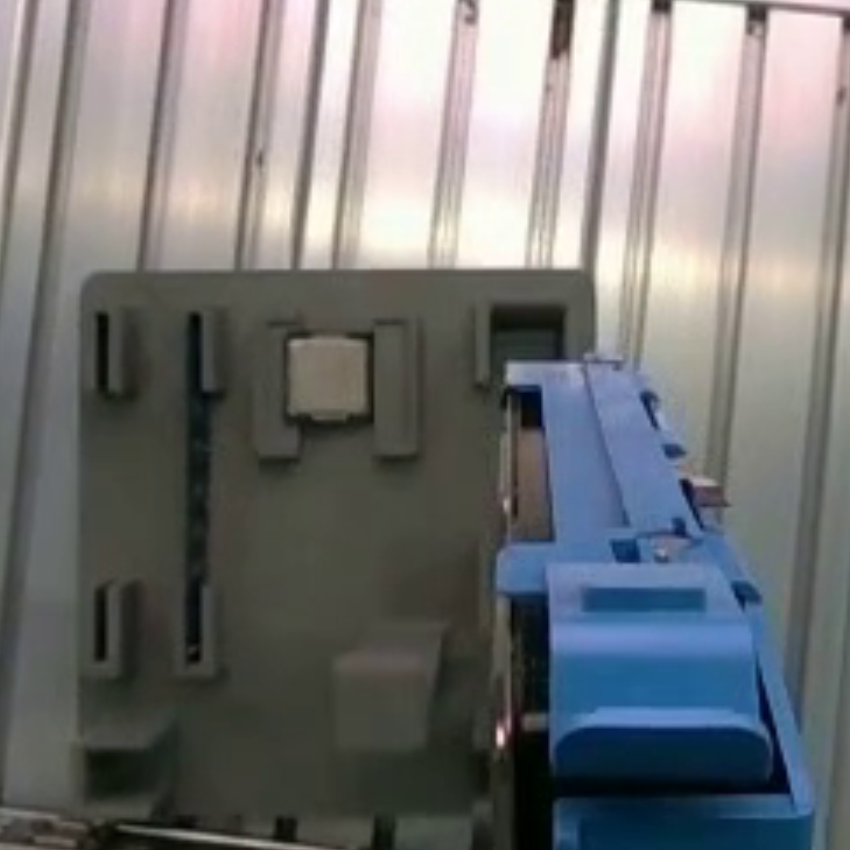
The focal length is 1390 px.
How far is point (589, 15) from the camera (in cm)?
57.5
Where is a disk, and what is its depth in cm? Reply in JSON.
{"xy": [634, 722], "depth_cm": 10.6}
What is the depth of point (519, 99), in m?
0.57
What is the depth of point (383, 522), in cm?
55.7
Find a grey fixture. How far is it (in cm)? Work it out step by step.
Position in the image: (334, 547)
Endpoints: (316, 837), (340, 271)
Apparent span = sqrt((340 - 316)^2 + (837 - 271)^2) = 567 px
Physical span ≈ 22.8 cm
Depth = focal length * physical span / apparent span = 1390 * 22.8 / 567 = 55.9 cm
